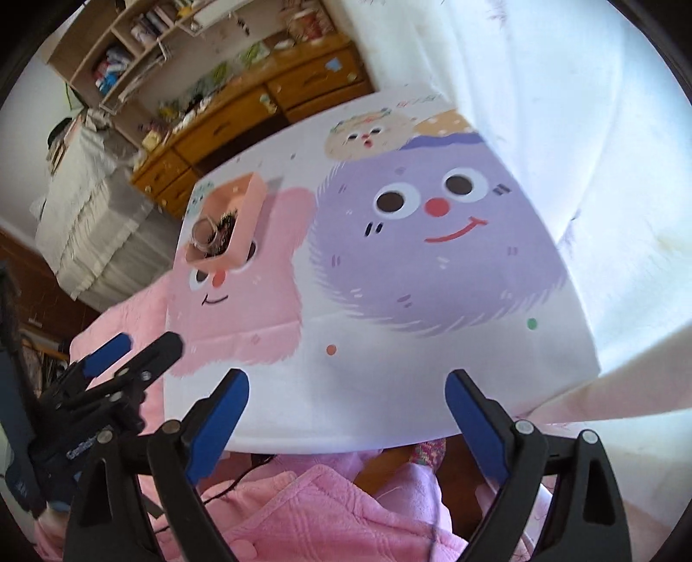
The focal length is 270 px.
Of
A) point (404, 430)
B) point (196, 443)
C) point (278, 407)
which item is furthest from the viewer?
point (278, 407)

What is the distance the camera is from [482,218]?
0.290 meters

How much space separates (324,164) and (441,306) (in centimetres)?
32.2

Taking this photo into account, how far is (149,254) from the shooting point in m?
1.264

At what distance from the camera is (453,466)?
0.722 m

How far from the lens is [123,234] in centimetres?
105.7

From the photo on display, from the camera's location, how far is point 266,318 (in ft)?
1.156

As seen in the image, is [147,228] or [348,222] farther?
[147,228]

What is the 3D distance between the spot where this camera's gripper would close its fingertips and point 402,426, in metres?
0.161

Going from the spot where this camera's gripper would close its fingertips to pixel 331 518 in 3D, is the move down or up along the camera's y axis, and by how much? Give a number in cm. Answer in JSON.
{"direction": "down", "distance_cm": 15.2}

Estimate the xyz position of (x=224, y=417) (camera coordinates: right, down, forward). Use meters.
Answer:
(-0.046, 0.045, 0.084)

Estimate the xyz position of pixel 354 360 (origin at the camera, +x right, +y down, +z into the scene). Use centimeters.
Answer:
(0.8, 7.0, 28.9)

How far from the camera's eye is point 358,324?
30.2 centimetres

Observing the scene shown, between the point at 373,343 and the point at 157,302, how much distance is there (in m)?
0.763

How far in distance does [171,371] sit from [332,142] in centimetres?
52.7

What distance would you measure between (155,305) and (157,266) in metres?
0.948

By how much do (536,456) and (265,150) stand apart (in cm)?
66.2

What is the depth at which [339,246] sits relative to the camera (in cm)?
34.9

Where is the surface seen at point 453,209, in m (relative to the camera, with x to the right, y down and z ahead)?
(0.137, -0.113, 0.308)

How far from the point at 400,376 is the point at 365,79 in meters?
0.996

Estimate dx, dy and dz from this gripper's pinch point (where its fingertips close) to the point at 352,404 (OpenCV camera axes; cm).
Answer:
(0.5, 8.0, 14.3)

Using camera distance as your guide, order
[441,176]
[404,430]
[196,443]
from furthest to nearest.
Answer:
[441,176] → [404,430] → [196,443]

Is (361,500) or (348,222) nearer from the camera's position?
(361,500)

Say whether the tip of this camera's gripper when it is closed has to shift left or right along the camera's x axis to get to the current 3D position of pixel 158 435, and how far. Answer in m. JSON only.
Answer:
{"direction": "left", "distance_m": 0.061}

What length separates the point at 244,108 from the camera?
2.507 ft

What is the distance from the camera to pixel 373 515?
0.585ft

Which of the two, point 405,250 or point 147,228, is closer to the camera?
point 405,250
